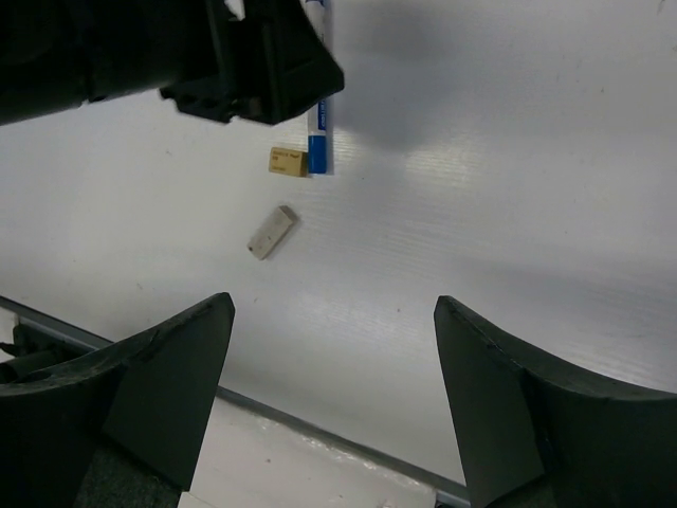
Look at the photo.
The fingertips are 19.3 cm off the work surface.
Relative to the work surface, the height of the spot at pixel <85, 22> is 21.0 cm.
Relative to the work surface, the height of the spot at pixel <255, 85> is 13.7 cm.
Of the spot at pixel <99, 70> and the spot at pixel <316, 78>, the spot at pixel <99, 70> is higher.
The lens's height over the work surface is 32.1 cm.
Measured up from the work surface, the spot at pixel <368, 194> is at 0.0 cm.
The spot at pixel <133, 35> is 19.2 cm above the work surface.
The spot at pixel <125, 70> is 19.2 cm above the work surface.
